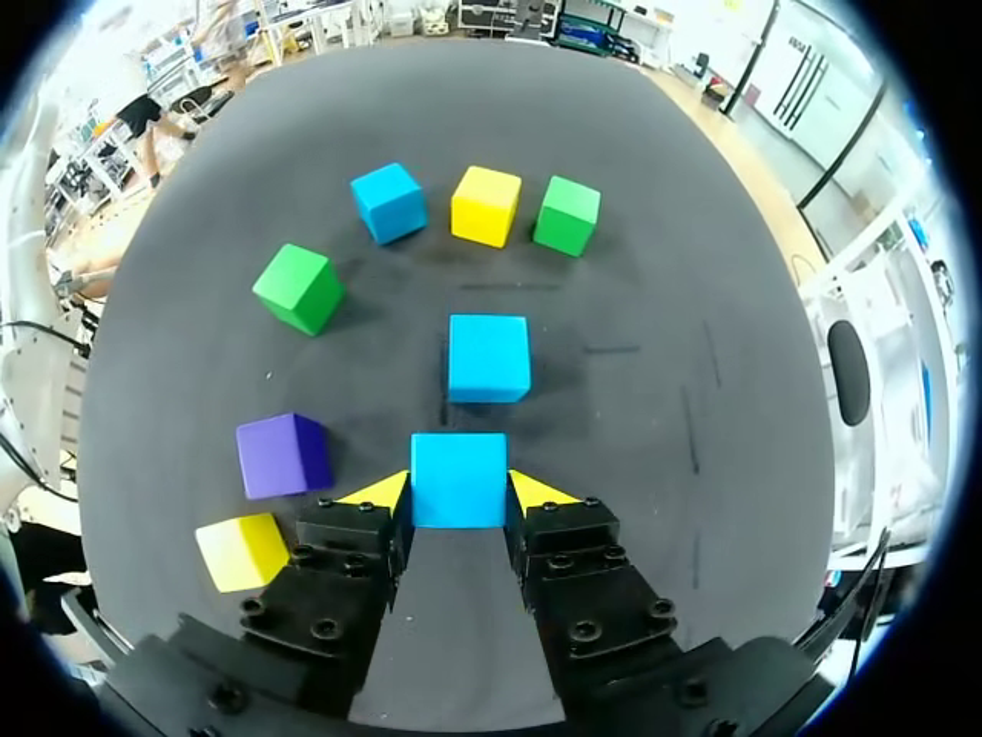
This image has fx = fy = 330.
<question>If I add a logo on one half, which half keeps it off the green cube at (301,290), right or left?</question>
<answer>right</answer>
<question>Measured horizontally, which side edge of the photo is a shorter distance from the green cube at (301,290): left or right?</question>
<answer>left</answer>
<question>A puck slides from the purple cube at (284,461) horizontally toward the left border of the image. Will it go over the image's central vertical line?</question>
<answer>no</answer>
<question>If fog creeps into the image from the bottom edge, which of the purple cube at (284,461) or the green cube at (301,290) is swallowed first?</question>
<answer>the purple cube</answer>
<question>If the purple cube at (284,461) and the yellow cube at (485,198) were both pushed rightward across the camera's view, which of the yellow cube at (485,198) or the purple cube at (284,461) would be in the lead?</question>
<answer>the yellow cube</answer>
